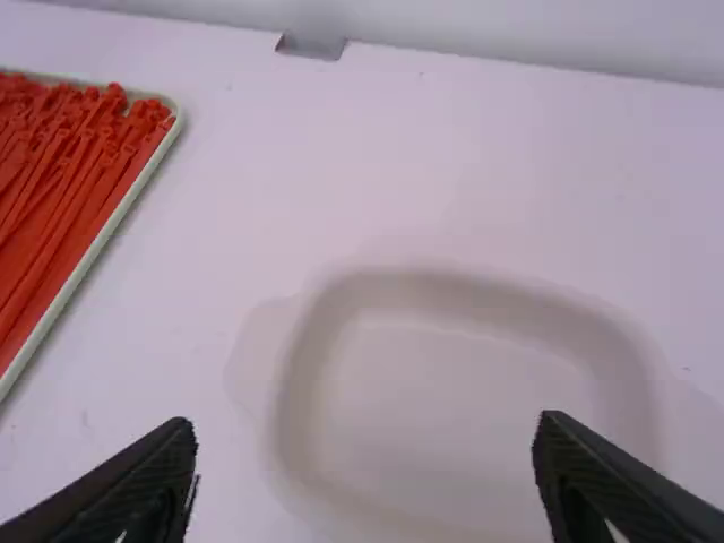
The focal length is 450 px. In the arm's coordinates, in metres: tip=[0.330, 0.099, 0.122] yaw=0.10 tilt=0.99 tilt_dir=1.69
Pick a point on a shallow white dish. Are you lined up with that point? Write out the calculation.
Shallow white dish: pixel (453, 385)
Spot straight below the gripper: (378, 497)
Offset right in the picture ≈ 0.044 m
Offset up in the picture ≈ 0.058 m
Picture right, in the arm's axes = (cos(yaw), sin(yaw)) = (cos(0.10), sin(0.10)) = (0.995, 0.100)
Picture up, in the arm's axes = (-sin(yaw), cos(yaw)) = (-0.100, 0.995)
Move = offset right × picture right + offset up × picture up = 0.044 × (0.995, 0.100) + 0.058 × (-0.100, 0.995) = (0.038, 0.062) m
Target = tip + move = (0.330, 0.099) + (0.038, 0.062) = (0.368, 0.161) m
Distance to move = √(0.038² + 0.062²) = 0.073 m
Lined up (within 0.02 m)? 0.073 ≥ 0.02, so no
